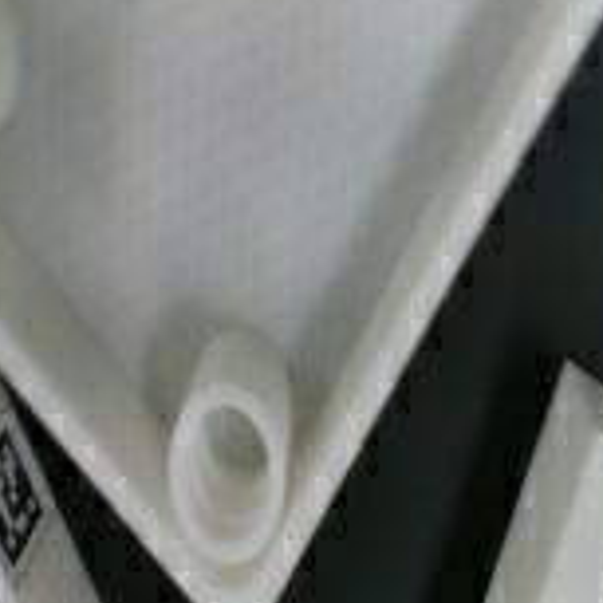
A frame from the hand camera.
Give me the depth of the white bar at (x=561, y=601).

roughly 0.180 meters

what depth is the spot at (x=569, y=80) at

roughly 0.180 meters

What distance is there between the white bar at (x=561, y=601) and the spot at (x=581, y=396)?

roughly 0.036 meters

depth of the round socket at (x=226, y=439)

roughly 0.208 meters

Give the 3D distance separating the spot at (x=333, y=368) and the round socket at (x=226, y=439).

roughly 0.038 meters

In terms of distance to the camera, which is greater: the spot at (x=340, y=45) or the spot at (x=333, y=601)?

the spot at (x=333, y=601)

